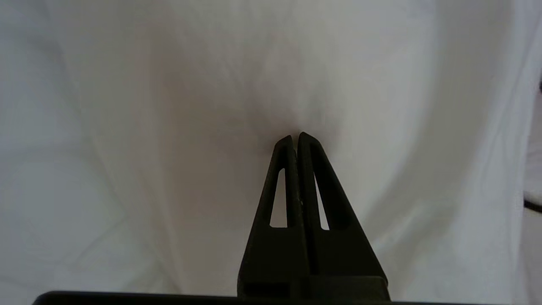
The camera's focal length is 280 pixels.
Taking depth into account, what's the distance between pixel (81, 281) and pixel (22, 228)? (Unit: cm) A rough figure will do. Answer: 5 centimeters
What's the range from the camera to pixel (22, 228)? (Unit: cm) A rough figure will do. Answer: 16 centimeters
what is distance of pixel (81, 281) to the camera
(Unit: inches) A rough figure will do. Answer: 7 inches
